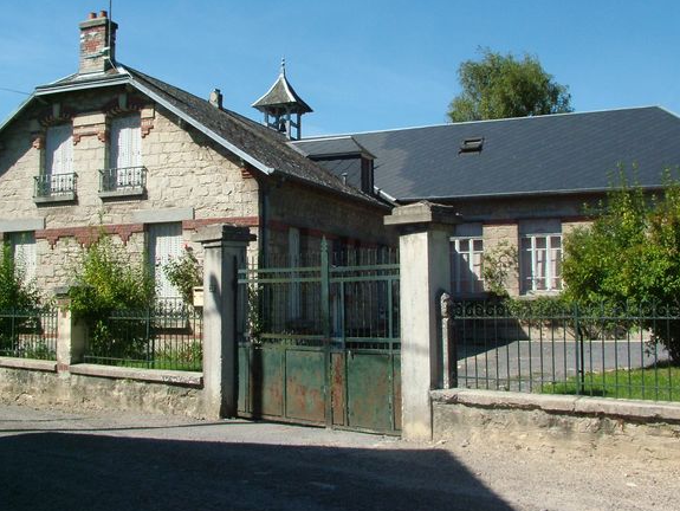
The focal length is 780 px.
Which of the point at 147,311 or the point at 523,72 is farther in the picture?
the point at 523,72

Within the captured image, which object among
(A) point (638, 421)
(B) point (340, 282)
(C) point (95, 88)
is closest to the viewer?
(A) point (638, 421)

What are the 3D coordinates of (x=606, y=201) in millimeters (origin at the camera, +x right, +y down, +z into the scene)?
(7199, -1458, 21250)

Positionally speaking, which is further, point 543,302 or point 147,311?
point 543,302

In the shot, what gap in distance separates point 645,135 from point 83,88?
16.3 meters

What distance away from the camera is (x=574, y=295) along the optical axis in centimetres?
1202

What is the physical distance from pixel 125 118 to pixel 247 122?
6281 millimetres

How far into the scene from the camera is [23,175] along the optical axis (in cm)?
1785

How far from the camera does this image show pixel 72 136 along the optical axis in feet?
56.9

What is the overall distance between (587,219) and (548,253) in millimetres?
1446

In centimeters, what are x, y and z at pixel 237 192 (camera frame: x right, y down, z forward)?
(-204, -125, 1543)

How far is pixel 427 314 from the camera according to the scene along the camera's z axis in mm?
8427

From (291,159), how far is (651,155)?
35.2 ft

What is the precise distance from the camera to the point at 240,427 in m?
9.65

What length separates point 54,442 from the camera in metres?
8.74

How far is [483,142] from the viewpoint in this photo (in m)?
25.5

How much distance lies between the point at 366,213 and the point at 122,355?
9.59 meters

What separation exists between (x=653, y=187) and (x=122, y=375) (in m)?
15.3

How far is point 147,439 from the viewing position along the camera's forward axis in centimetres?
900

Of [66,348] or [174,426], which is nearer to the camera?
[174,426]

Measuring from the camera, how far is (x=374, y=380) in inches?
352

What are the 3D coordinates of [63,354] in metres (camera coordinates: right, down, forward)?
(-4.19, 1.49, 11.77)

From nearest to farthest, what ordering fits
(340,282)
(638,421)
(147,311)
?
(638,421) → (340,282) → (147,311)
